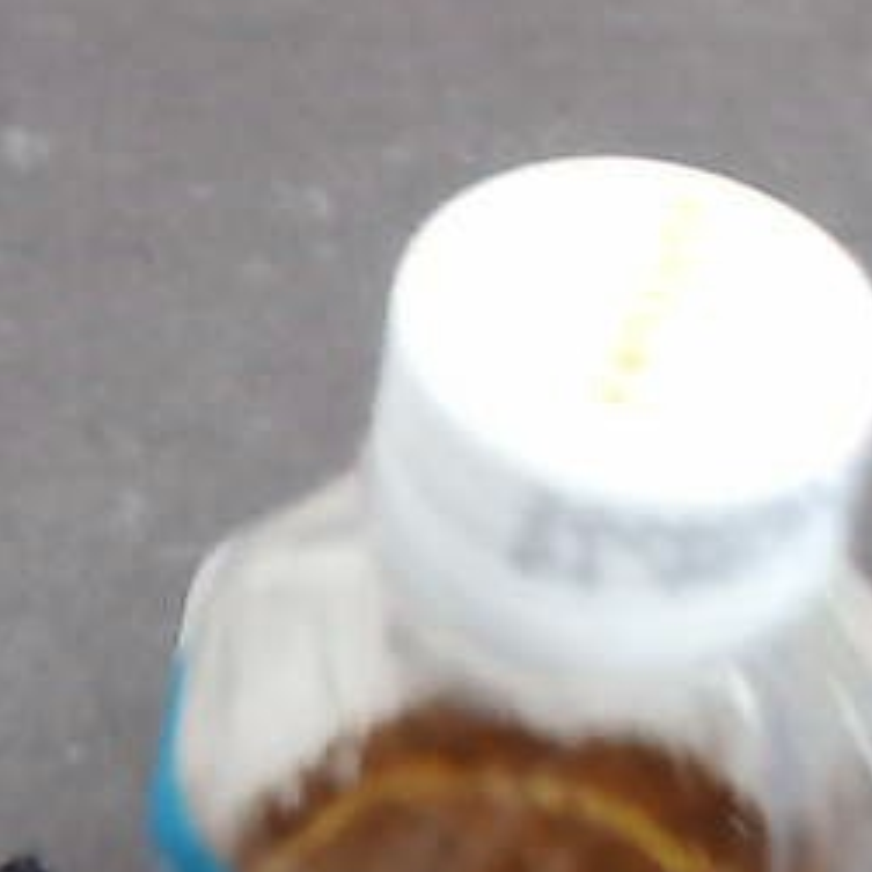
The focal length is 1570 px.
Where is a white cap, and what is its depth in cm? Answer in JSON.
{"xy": [637, 363], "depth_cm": 10.3}
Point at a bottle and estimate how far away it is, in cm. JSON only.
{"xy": [550, 863], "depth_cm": 11.6}
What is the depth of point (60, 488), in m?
0.357
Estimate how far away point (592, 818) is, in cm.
11.6
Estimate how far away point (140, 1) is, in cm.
49.4
